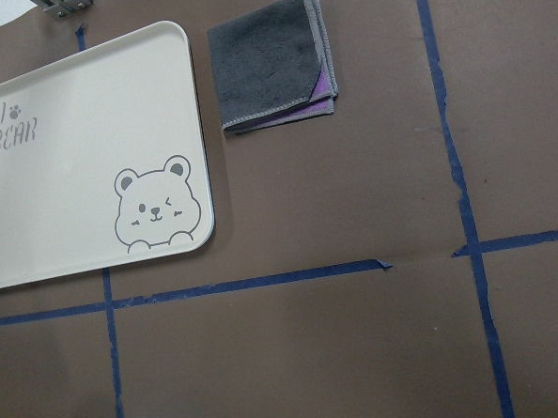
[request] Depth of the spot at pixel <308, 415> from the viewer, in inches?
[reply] 16.4 in
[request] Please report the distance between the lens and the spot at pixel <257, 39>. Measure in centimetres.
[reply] 46.2 cm
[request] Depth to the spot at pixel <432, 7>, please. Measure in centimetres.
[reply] 41.8 cm
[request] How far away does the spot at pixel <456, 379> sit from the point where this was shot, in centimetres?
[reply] 37.9 cm
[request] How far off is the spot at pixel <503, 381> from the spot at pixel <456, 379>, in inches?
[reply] 1.5 in
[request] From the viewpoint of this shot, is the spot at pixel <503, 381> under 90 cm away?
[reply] yep
